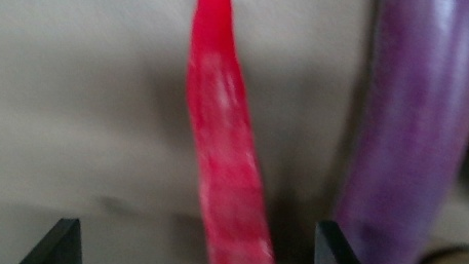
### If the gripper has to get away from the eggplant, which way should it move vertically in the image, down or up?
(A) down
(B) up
(A) down

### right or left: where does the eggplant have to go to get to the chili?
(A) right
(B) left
(B) left

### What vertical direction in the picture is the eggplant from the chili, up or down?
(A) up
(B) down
(A) up

